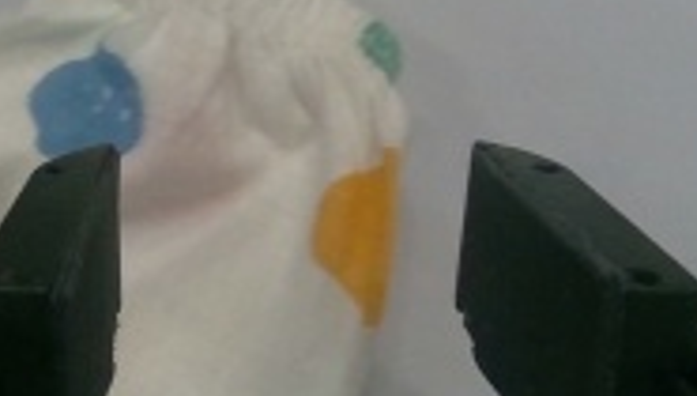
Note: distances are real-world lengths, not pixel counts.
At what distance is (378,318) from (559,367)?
78mm

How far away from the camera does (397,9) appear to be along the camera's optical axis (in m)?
0.202

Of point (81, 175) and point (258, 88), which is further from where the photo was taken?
point (258, 88)

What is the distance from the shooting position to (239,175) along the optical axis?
16.0 centimetres

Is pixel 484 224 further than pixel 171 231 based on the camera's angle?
No

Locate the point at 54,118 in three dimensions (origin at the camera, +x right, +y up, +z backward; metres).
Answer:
(-0.058, 0.016, -0.154)

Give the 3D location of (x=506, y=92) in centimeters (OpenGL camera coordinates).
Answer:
(3.4, 2.4, -18.8)

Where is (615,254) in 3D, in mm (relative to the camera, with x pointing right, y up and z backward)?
(23, -5, -77)

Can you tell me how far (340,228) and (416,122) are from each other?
4.1 cm

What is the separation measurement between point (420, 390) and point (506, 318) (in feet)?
0.232

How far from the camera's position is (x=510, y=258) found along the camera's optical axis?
0.089m

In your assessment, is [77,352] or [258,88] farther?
[258,88]

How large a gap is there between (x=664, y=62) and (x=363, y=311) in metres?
0.090

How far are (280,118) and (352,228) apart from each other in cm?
2.7

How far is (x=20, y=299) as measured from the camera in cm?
6.5

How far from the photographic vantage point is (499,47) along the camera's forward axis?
0.194 meters

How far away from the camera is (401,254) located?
171mm

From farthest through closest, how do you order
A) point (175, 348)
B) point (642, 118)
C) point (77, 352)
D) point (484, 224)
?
1. point (642, 118)
2. point (175, 348)
3. point (484, 224)
4. point (77, 352)

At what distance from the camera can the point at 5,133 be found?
0.153 metres

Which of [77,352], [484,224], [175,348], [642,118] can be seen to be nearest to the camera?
[77,352]

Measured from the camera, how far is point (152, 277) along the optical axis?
6.08 inches

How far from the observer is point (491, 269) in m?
0.093

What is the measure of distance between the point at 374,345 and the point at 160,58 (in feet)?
0.227
